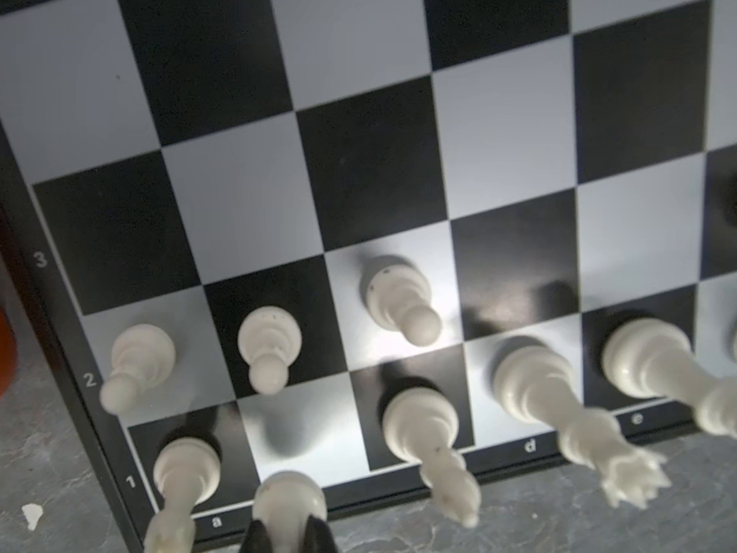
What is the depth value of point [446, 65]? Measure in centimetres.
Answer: 10.4 cm
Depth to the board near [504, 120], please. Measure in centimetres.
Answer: 11.0 cm
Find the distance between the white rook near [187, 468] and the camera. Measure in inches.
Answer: 4.2 in
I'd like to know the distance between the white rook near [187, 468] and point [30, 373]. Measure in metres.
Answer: 0.059 m
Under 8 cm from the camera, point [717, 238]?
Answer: no
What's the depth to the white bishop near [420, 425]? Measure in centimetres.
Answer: 11.4 cm
